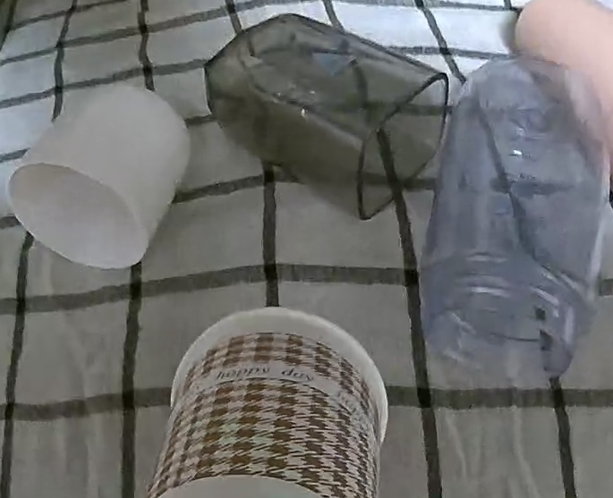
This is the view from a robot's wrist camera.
Depth estimate for the point at column 69, row 165, please. [centimetres]
About 20 cm.
What is the distance between the camera and the point at column 151, row 206? [centimetres]
About 22 cm.
Could you figure out which of the point at column 608, row 343 and the point at column 68, row 34 is farther away?
The point at column 68, row 34.
How far is the point at column 463, row 331 from where the picture was taken? [centimetres]
About 20 cm.
Depth to the point at column 510, row 337, please. [centimetres]
About 20 cm.
How far apart, point to point, are the point at column 608, row 343 and the point at column 510, row 337? [centimetres]
About 6 cm.
Is the point at column 26, row 265 at less than 20 cm from the camera?
No.
